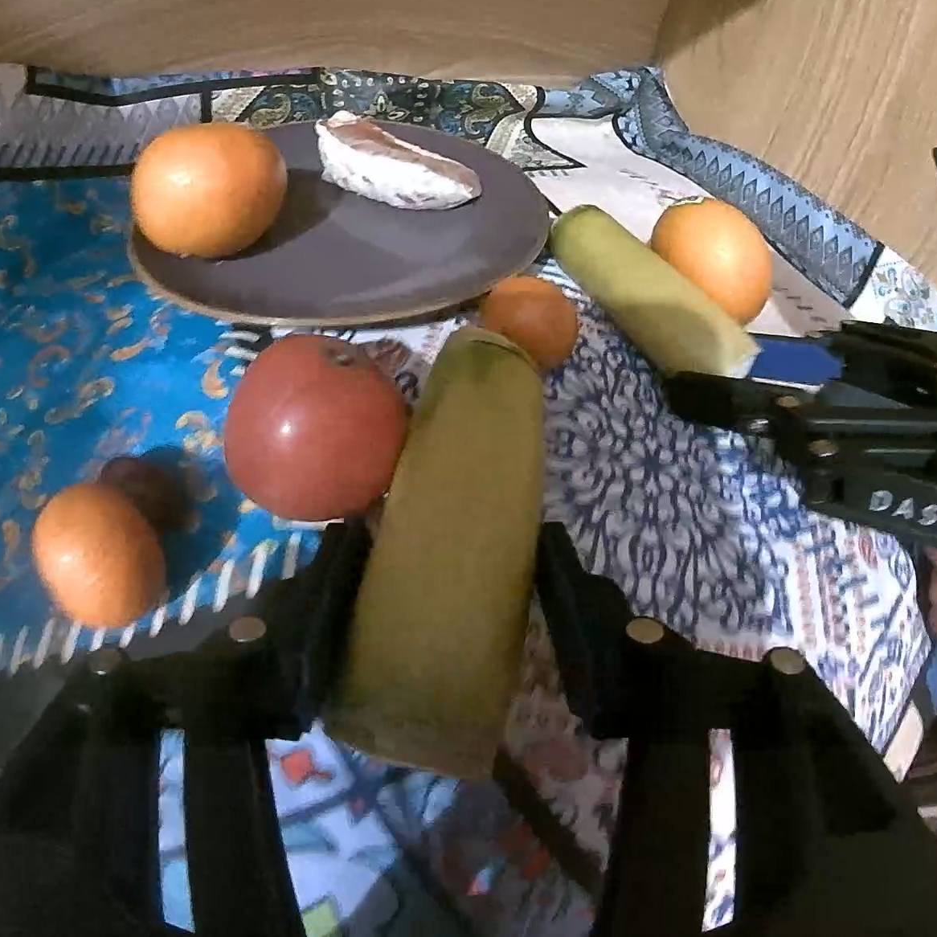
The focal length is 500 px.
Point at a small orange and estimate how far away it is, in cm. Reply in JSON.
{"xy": [98, 556], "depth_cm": 8.8}
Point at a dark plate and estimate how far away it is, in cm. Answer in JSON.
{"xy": [367, 271], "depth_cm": 19.6}
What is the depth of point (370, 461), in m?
0.109
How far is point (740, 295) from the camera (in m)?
0.174
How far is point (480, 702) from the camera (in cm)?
7.9
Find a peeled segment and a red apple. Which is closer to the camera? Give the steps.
Peeled segment: at (395, 170), depth ≈ 21.2 cm
Red apple: at (315, 427), depth ≈ 10.1 cm
Compare the depths: 10.1 < 21.2
Closer: red apple
